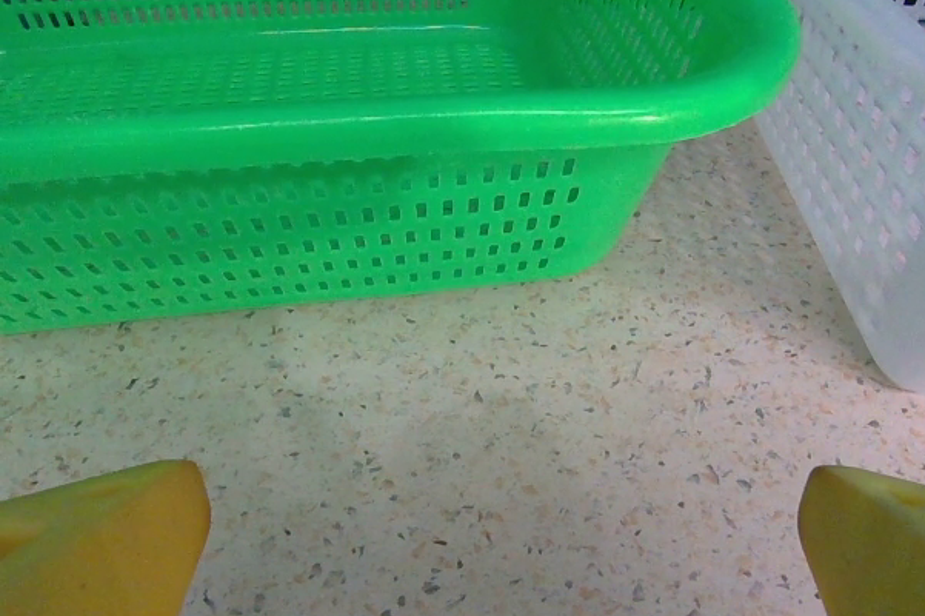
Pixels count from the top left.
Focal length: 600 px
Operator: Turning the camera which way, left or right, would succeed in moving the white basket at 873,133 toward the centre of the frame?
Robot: right
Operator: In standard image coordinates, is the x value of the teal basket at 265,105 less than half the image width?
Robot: yes
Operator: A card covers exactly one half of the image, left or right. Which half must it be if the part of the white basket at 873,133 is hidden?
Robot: right
